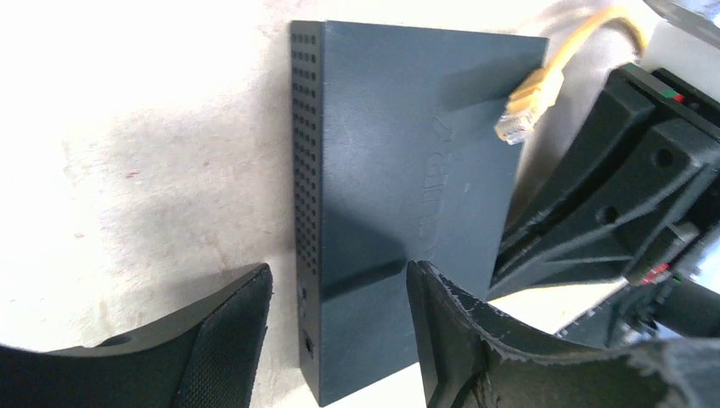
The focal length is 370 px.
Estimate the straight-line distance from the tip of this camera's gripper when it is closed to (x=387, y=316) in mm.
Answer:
33

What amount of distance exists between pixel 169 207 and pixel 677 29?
211mm

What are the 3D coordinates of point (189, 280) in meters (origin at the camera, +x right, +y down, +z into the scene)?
(-0.065, 0.027, 0.134)

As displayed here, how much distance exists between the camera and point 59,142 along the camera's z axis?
98 millimetres

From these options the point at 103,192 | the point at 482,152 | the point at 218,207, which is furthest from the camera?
the point at 482,152

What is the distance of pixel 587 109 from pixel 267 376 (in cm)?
23.7

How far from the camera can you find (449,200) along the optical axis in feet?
0.502

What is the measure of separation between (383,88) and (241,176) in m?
0.058

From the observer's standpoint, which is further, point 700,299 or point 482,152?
point 700,299

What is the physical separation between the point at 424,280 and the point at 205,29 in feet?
0.337

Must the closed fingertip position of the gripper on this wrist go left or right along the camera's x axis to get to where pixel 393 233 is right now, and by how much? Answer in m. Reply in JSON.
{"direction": "right", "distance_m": 0.019}

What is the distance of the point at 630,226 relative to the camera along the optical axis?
17.8 cm

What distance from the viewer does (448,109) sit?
0.133m

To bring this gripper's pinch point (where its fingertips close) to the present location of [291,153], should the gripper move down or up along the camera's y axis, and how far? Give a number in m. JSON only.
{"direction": "up", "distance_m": 0.044}

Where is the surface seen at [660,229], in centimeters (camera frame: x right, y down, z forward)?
(13.4, 1.0, 16.5)

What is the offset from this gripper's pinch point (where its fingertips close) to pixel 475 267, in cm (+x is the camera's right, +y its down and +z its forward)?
(6.3, 0.6, 3.5)

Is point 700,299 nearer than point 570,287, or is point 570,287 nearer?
point 570,287

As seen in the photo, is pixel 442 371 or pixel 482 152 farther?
pixel 482 152

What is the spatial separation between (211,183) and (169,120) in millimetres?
24

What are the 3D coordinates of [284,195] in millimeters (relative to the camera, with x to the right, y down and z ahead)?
(-31, -5, 140)

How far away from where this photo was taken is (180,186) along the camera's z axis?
119 mm

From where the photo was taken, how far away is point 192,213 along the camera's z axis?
12.5 cm

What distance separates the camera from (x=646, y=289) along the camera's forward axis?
1.292 feet

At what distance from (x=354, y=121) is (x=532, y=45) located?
81mm

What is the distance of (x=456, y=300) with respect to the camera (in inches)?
3.97

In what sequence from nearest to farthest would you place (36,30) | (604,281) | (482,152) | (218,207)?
(36,30), (218,207), (482,152), (604,281)

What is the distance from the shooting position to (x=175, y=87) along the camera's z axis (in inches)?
4.23
